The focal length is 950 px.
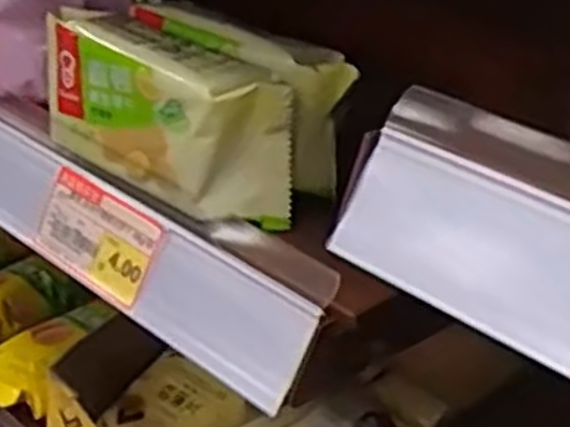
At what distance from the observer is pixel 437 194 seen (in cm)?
27.7

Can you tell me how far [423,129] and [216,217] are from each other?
0.12 metres

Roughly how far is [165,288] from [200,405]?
0.16 meters

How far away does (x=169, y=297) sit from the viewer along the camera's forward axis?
36.8 centimetres

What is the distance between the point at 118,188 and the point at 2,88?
11.5 cm

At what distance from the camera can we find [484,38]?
0.55 metres

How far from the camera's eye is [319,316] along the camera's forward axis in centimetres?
33.1

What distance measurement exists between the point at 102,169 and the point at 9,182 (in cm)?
5.7

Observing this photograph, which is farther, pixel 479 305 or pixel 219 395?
pixel 219 395

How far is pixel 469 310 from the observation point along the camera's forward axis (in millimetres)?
268

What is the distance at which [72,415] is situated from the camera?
1.595ft

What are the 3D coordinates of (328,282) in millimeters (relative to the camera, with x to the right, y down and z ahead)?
(15, 24, 334)

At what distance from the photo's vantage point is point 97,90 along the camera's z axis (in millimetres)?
395

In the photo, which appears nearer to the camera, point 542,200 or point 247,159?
point 542,200

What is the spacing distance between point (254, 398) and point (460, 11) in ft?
0.93

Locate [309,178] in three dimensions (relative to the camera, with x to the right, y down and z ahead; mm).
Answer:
(10, -15, 399)

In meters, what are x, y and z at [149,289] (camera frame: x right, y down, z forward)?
(-0.054, 0.030, 0.374)

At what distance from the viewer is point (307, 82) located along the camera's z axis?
385 millimetres

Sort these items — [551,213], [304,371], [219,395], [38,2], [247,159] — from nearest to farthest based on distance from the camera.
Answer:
[551,213] → [304,371] → [247,159] → [38,2] → [219,395]

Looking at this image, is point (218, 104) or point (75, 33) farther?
point (75, 33)

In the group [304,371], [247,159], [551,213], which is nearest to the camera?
[551,213]

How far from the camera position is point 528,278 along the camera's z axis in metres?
0.26

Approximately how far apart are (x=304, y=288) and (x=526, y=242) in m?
0.10
